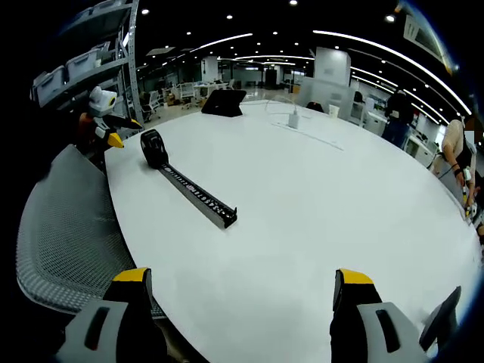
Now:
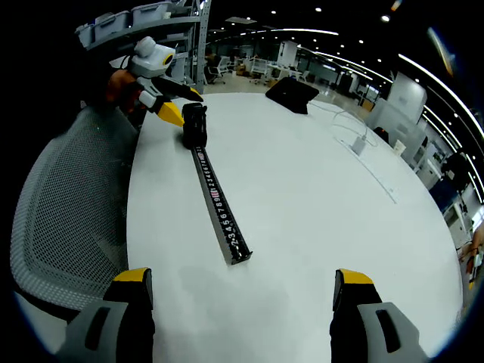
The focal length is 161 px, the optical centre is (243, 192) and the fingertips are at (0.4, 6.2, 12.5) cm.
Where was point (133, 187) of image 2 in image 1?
[118, 208]
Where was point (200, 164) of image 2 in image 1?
[170, 175]
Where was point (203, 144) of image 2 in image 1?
[166, 161]
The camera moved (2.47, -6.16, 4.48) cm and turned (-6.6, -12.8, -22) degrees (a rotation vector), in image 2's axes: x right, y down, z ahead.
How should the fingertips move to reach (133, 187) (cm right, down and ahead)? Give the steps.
Match in image 1: (118, 208)
Lens distortion: too large to triangulate
Depth ≈ 22.6 cm
Right of the camera ≈ -18.6 cm
Down from the camera ≈ -0.7 cm
Offset = (right, down, depth) - fingertips = (-18.6, -0.7, 22.6) - (0.4, 6.2, 12.5) = (-19.0, -6.9, 10.1) cm
Between the fingers? no
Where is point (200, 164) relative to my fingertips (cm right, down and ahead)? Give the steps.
Match in image 1: (170, 175)
Lens distortion: too large to triangulate
Depth ≈ 26.6 cm
Right of the camera ≈ -7.3 cm
Down from the camera ≈ -4.7 cm
Offset = (right, down, depth) - fingertips = (-7.3, -4.7, 26.6) - (0.4, 6.2, 12.5) = (-7.7, -10.9, 14.1) cm
Between the fingers? no
